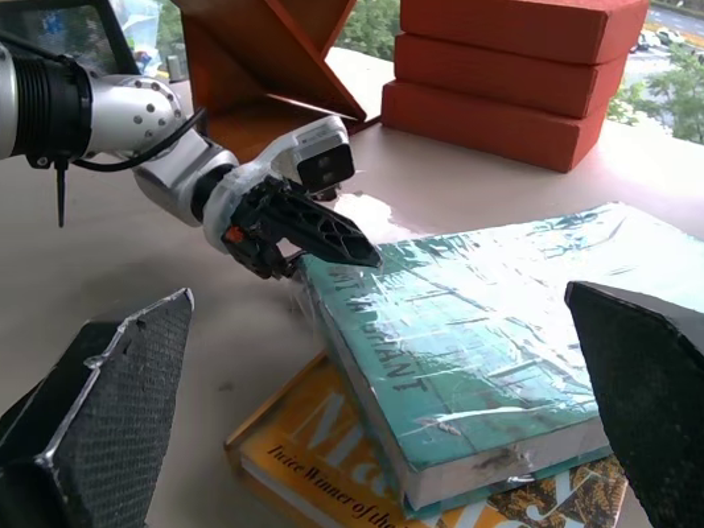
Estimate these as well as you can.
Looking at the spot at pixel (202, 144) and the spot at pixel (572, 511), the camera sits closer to the spot at pixel (572, 511).
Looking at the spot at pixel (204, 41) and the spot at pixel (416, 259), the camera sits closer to the spot at pixel (416, 259).
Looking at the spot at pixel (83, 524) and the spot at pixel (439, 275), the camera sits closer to the spot at pixel (83, 524).
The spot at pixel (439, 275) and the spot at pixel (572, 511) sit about 14 cm from each other.
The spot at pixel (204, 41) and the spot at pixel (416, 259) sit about 44 cm from each other.
